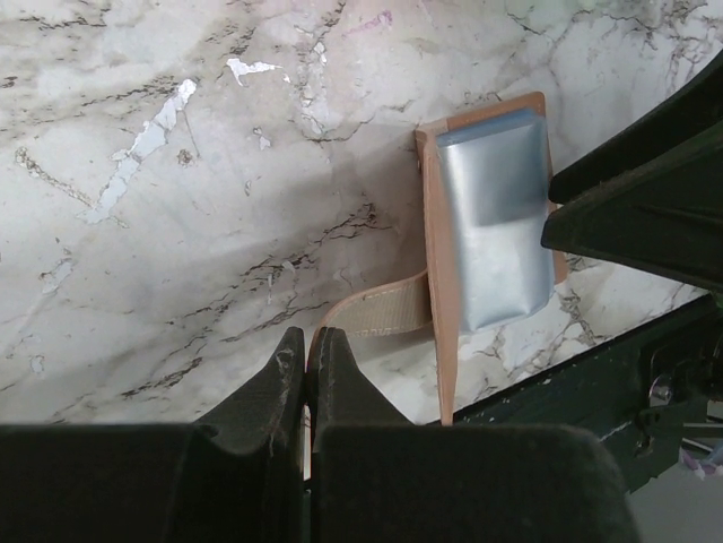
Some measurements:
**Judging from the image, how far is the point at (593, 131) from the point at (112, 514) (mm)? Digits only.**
314

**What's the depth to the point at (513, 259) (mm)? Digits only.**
238

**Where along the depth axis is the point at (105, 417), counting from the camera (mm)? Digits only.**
171

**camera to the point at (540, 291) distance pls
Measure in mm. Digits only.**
251

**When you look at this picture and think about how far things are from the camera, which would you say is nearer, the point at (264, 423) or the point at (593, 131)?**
point at (264, 423)

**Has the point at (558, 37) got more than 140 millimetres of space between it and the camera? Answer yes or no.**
Yes

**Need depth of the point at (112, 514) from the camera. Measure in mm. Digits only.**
29

